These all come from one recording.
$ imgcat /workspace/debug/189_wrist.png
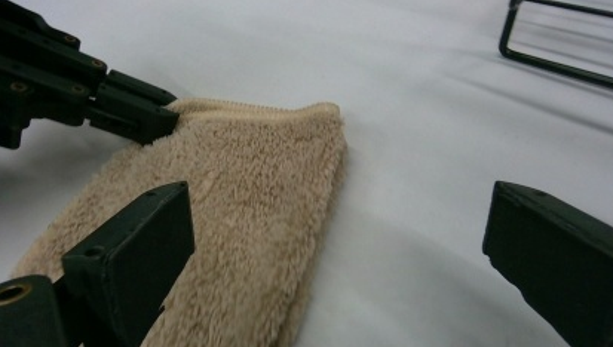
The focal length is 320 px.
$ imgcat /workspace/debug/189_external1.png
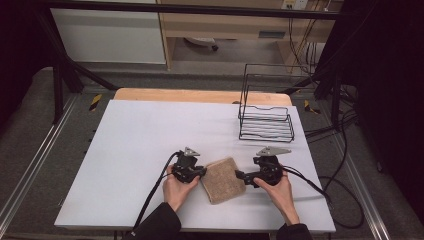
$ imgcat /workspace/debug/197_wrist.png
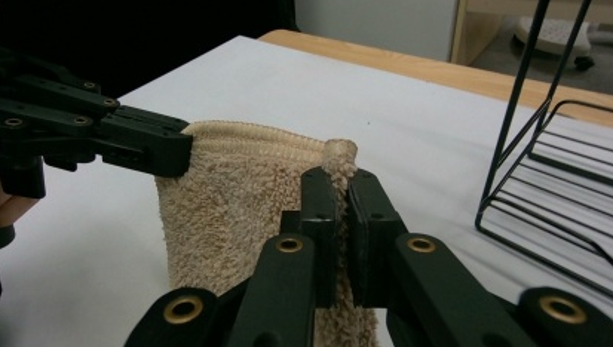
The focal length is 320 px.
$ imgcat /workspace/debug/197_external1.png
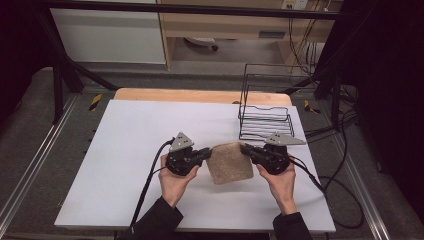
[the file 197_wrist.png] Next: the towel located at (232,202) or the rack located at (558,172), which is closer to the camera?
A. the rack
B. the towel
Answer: B. the towel
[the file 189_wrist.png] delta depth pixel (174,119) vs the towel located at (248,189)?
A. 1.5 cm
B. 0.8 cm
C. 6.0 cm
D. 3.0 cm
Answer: D. 3.0 cm
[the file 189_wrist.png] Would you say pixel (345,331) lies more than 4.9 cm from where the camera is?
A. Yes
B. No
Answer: A. Yes
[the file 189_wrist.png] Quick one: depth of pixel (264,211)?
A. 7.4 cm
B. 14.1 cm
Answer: B. 14.1 cm
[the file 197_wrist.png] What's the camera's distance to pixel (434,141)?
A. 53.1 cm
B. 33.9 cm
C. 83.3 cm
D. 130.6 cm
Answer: B. 33.9 cm
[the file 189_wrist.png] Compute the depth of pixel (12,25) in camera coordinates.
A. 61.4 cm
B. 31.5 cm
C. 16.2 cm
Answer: C. 16.2 cm
